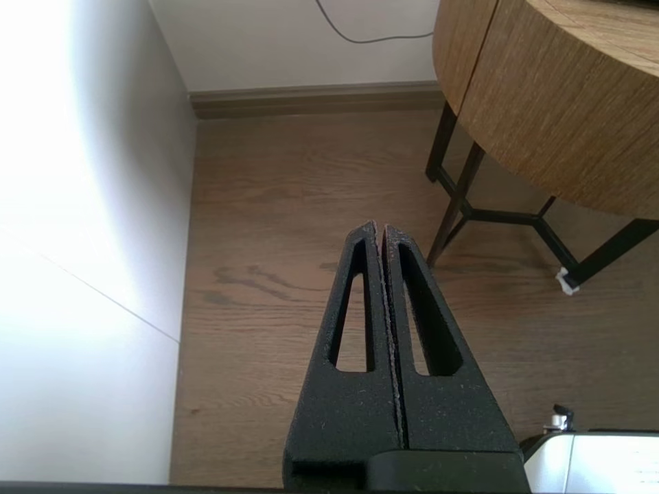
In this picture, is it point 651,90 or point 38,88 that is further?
point 38,88

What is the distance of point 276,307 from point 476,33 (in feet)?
1.859

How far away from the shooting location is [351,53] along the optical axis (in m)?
0.844

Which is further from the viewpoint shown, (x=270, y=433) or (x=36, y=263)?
(x=270, y=433)

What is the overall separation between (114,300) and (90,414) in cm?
13.3

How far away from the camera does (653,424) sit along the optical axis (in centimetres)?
73.0

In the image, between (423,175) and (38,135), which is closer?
(38,135)

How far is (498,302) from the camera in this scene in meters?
0.815

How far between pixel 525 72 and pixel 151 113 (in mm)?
556

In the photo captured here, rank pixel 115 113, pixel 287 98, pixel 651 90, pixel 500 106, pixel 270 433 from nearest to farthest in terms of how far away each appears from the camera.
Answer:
1. pixel 651 90
2. pixel 500 106
3. pixel 115 113
4. pixel 270 433
5. pixel 287 98

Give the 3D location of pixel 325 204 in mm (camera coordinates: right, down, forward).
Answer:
(-7, -84, 886)

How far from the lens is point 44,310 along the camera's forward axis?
1.344 feet

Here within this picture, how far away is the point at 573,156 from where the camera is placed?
36.8 centimetres

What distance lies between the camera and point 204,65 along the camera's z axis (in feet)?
2.741

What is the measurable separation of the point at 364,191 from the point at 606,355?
53.6cm

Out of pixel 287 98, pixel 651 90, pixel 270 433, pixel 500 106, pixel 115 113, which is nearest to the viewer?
pixel 651 90

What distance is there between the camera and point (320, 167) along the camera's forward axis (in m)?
0.916

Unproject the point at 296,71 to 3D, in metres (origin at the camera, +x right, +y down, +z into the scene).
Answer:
(-0.064, -0.342, 0.872)

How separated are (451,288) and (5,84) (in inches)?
27.69

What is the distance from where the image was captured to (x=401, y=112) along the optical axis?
0.964 meters

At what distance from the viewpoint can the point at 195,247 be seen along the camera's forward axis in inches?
33.65

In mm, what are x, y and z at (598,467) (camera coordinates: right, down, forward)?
(299, 245, 478)

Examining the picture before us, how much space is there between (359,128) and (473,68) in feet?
1.839
